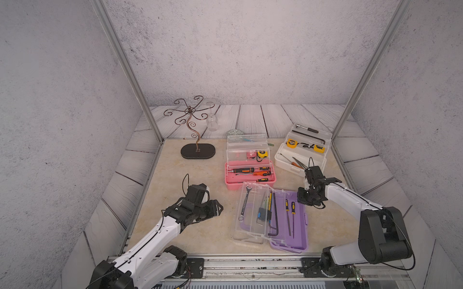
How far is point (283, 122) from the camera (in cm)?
118.2
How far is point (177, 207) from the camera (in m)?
0.606
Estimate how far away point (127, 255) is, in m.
0.445
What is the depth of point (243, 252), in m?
0.794
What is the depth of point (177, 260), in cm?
63.1
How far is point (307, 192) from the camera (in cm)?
78.0
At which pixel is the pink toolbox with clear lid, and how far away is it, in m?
(248, 160), 1.029 m
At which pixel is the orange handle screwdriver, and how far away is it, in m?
(257, 173), 1.037 m
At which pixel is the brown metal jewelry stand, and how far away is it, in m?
(196, 151), 1.144 m
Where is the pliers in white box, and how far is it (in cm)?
(304, 167), 107.4 cm
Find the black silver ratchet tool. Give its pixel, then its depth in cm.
(298, 125), 113.9 cm
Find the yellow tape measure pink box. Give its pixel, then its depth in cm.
(265, 154), 102.8 cm
